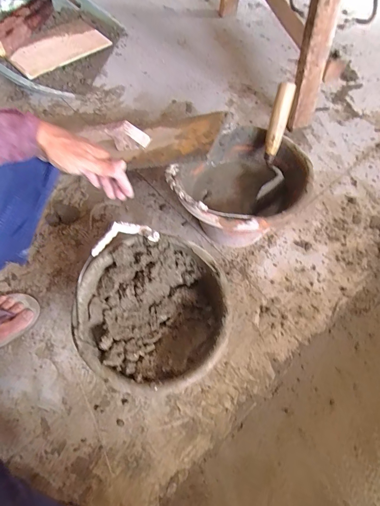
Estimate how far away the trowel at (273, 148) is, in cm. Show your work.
Edge pixels: (286, 82), (269, 193)
Physical size ≈ 22.1 cm
Apparent size = √((286 - 269)² + (193 - 82)²) = 112 px
Focal length ≈ 310 px
Depth = focal length · physical size / apparent size = 310 · 22.1 / 112 = 61.2 cm
